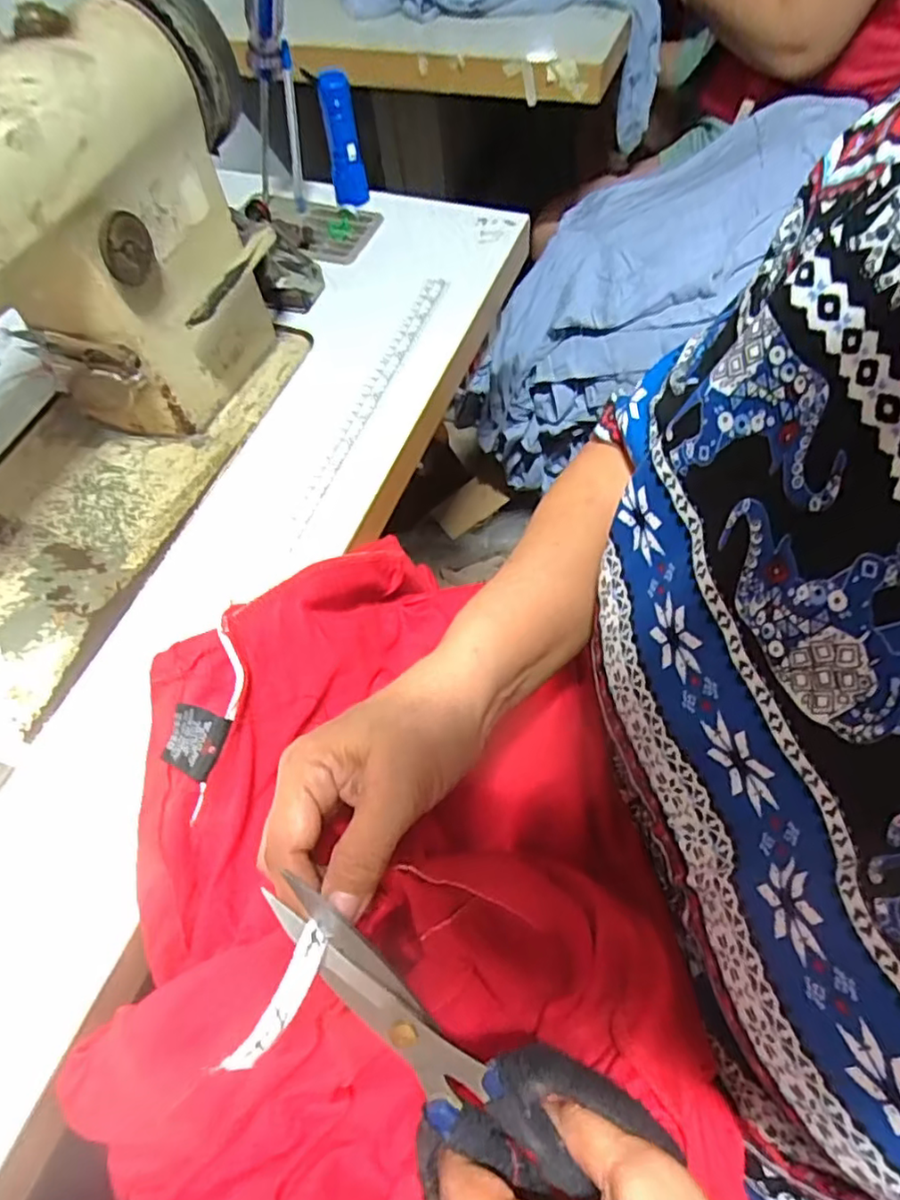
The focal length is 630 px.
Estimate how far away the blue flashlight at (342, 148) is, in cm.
56.7
